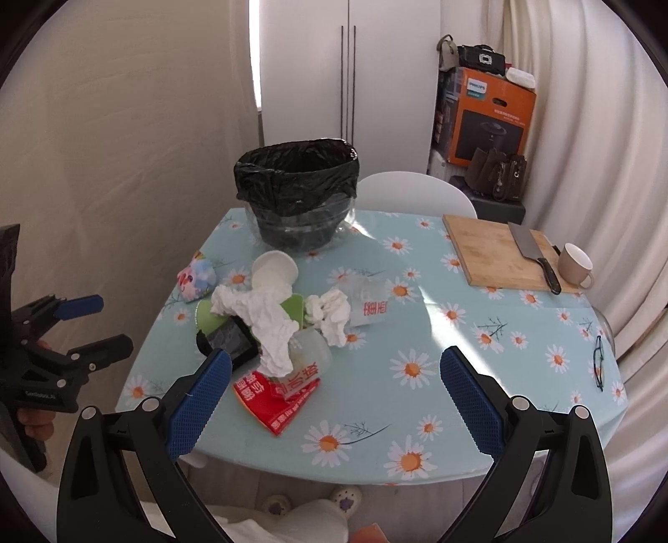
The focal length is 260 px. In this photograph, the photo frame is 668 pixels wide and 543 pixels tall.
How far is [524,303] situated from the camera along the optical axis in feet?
1.39

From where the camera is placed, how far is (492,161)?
0.90m

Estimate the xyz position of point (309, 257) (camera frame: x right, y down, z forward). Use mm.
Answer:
(-48, -41, 520)

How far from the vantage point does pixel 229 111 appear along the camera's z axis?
0.90 meters

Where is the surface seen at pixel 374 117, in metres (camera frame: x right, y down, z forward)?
(0.230, -0.896, 1.229)

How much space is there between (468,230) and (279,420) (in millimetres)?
584

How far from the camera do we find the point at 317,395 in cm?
31.7

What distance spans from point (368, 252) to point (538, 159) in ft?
3.67

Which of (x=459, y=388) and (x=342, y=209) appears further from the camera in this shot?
(x=342, y=209)

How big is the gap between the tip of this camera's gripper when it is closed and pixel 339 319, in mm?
236

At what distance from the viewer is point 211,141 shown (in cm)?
82.3

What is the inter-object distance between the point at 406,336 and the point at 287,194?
29.6 cm

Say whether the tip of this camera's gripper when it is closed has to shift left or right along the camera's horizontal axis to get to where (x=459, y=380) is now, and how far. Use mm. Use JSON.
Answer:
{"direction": "right", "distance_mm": 50}

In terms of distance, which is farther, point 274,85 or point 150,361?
point 274,85

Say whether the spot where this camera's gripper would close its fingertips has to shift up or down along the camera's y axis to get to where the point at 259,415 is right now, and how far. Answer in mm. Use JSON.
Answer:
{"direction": "down", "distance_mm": 132}

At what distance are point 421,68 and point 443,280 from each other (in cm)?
127.1

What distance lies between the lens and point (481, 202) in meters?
0.99

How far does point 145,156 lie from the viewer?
19.85 inches

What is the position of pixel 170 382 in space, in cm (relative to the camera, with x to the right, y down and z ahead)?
(-24.9, 16.1, 31.3)

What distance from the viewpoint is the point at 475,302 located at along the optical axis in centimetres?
43.2

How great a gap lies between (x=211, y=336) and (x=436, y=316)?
355mm

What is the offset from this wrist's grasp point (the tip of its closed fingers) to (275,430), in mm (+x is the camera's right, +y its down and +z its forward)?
(-72, 150, 139)

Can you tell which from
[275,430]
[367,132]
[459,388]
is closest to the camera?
[459,388]

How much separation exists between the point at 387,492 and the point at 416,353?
2.496ft

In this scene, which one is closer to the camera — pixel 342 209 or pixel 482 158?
pixel 342 209

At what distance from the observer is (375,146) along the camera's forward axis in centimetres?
134.9

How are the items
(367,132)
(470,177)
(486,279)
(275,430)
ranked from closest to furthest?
(275,430) < (486,279) < (470,177) < (367,132)
